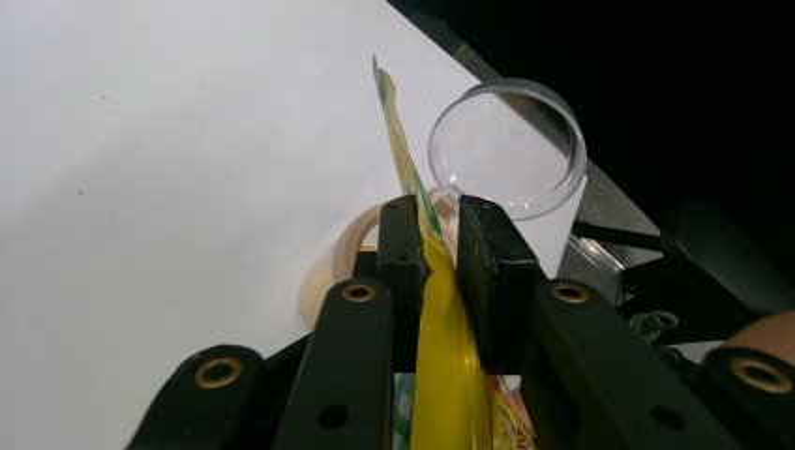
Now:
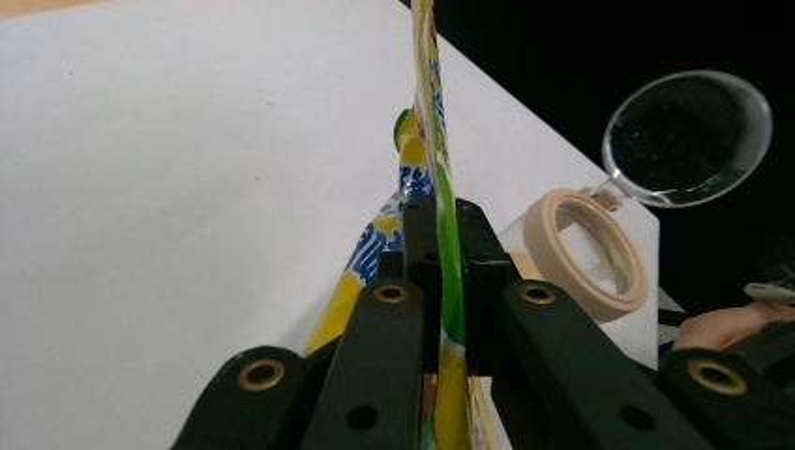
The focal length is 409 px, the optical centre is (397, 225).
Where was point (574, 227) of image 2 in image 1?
hidden
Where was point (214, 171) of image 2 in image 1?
[26, 190]
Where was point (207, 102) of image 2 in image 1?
[19, 105]
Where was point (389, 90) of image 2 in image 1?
[264, 58]
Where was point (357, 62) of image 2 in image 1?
[226, 25]
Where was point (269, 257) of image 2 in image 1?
[87, 280]
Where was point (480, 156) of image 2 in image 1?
[372, 127]
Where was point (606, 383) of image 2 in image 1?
on the gripper
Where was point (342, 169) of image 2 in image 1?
[188, 167]
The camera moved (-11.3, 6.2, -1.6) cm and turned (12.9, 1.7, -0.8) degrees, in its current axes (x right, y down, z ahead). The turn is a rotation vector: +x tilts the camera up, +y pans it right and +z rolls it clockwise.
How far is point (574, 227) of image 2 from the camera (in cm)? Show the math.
In image 1: hidden, so can't triangulate
Depth ≈ 25.8 cm
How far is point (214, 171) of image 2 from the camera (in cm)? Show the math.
In image 1: (26, 190)
Lens distortion: small
With the camera's turn undone = (26, 190) rotated by (-12.9, -1.7, 0.8) degrees = (1, 277)
Shift in x = 1 − 214 = -213 px
Pixels from centre = 1 − 397 = -396 px
Depth = (focal length × move right − pixels from centre × move ahead) ÷ shift = (409 × (-11.3) − (-396) × (-1.6)) ÷ (-213) = (-4621.7 − 633.6) ÷ (-213) = -5255.3 ÷ (-213) = 24.7 cm
